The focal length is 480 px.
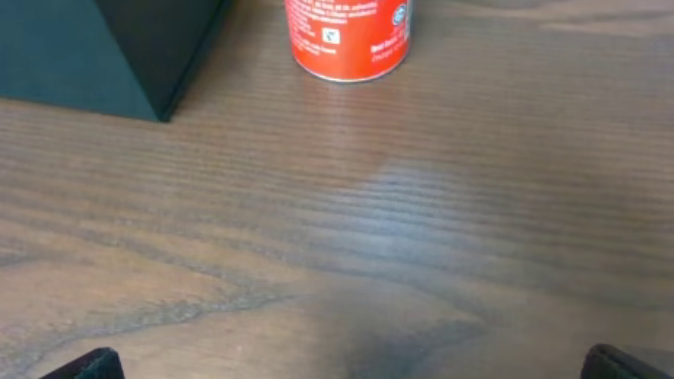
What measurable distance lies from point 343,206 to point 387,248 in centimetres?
2.8

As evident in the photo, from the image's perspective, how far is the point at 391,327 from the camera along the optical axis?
7.25 inches

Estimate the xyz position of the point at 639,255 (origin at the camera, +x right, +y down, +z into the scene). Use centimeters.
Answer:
(12.8, 2.8, 19.6)

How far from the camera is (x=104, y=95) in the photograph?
0.233m

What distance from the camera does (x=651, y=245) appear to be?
0.650 ft

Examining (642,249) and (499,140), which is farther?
(499,140)

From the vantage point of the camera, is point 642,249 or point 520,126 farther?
point 520,126

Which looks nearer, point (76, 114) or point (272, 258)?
point (272, 258)

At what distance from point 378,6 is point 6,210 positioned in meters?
0.195

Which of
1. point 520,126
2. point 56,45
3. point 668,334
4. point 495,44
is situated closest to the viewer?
point 668,334

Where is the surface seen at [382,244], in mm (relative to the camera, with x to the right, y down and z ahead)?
(20, 24, 203)

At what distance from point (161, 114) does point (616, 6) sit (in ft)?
0.872

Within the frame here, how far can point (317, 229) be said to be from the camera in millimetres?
208

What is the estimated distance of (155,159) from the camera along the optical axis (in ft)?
0.760

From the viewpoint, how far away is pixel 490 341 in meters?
0.179

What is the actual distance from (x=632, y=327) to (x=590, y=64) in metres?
0.144

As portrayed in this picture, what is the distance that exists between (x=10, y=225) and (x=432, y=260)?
0.620 ft

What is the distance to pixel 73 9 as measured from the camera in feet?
0.617

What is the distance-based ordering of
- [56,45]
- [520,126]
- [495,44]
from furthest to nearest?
[495,44]
[520,126]
[56,45]

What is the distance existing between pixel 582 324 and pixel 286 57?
7.71 inches

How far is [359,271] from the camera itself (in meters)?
0.197

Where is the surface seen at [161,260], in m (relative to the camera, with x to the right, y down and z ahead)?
(-0.075, 0.030, 0.203)

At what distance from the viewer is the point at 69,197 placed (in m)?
0.221
